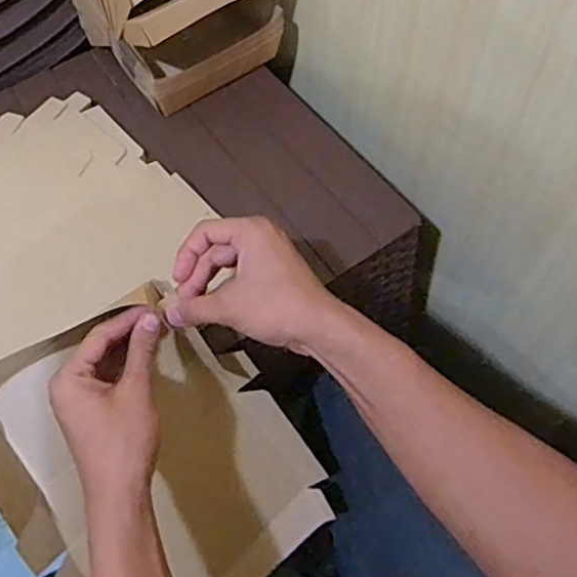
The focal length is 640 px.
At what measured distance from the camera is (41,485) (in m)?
0.544

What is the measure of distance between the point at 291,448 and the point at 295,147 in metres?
0.301

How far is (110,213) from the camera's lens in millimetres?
645

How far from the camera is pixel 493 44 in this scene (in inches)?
20.76

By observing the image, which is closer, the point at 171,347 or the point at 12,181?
the point at 171,347

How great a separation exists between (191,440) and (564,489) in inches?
11.54

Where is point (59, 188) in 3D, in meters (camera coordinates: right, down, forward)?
(-0.249, -0.109, 0.660)

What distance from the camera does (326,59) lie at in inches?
29.44

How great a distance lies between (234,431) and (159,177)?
259mm

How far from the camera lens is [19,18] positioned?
0.717m

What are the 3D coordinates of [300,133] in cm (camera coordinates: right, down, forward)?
(1.2, -17.7, 70.5)

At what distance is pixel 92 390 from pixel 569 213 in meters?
0.429

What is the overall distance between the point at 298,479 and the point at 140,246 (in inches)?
9.97

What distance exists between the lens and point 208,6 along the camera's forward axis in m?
0.629

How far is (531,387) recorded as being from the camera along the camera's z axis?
823mm

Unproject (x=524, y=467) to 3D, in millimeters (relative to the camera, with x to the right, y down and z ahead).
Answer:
(143, 103, 461)

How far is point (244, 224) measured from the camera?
1.607ft

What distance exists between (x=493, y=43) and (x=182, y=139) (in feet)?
1.131

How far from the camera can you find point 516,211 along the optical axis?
0.651m
